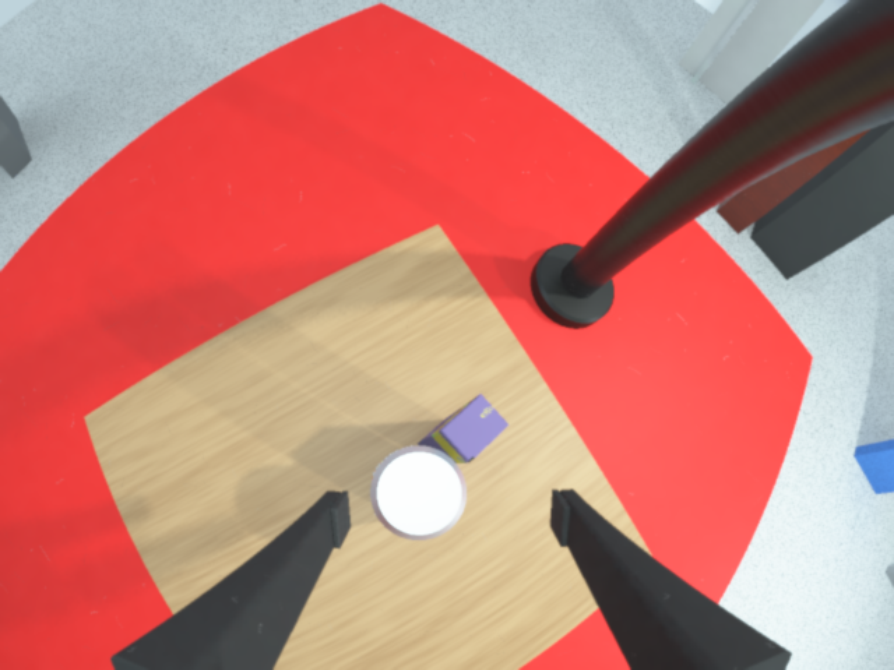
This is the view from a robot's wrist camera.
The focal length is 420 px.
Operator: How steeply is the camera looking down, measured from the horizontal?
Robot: 69 deg
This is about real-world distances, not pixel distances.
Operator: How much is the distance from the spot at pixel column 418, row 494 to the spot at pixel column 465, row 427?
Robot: 0.047 m
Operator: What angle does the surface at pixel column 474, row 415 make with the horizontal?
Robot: 1 deg
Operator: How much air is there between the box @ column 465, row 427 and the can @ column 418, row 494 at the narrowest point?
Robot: 0.006 m
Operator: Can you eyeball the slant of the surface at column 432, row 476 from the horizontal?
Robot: 0 deg
